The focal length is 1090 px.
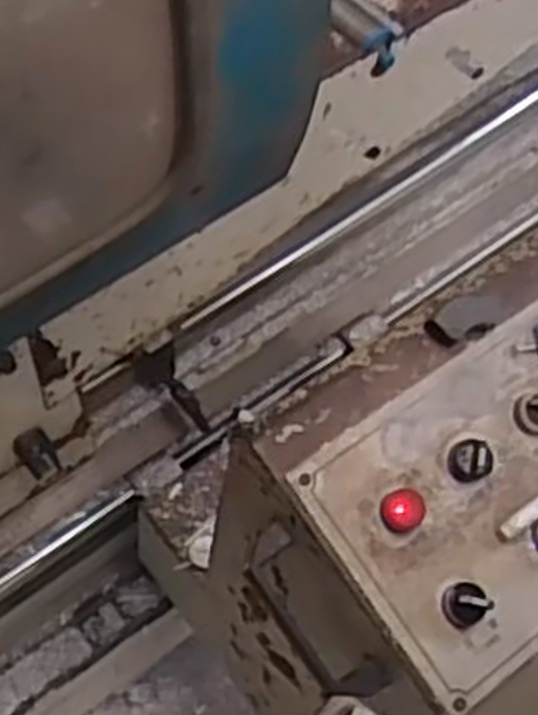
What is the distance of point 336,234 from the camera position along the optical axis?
1.19 metres

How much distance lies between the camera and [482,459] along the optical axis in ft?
2.46

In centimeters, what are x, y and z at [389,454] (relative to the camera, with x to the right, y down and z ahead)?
(8.2, 6.7, 74.7)

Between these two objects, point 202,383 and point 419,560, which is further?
point 202,383

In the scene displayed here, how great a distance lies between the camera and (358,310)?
4.048ft

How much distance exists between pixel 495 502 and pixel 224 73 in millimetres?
379

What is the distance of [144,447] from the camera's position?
3.668 ft

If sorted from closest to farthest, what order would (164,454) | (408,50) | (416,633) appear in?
(416,633) < (408,50) < (164,454)

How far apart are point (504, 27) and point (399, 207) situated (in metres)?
0.32

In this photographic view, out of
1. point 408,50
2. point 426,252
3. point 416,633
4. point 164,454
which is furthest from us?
point 426,252

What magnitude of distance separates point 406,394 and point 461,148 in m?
0.58

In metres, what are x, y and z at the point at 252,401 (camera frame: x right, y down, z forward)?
(-0.018, 0.048, 1.186)

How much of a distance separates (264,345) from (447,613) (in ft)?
1.61

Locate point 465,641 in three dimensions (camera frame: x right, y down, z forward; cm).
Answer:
(13.3, 19.1, 72.7)

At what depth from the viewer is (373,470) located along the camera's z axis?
74.0cm

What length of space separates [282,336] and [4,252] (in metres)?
0.50

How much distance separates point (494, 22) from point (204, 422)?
18.04 inches

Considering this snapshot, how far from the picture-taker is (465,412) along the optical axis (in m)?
0.77

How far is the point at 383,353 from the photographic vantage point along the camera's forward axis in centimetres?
77.3

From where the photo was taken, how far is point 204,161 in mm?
566

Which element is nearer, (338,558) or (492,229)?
(338,558)

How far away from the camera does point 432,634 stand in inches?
28.46

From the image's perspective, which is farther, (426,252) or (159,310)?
(426,252)
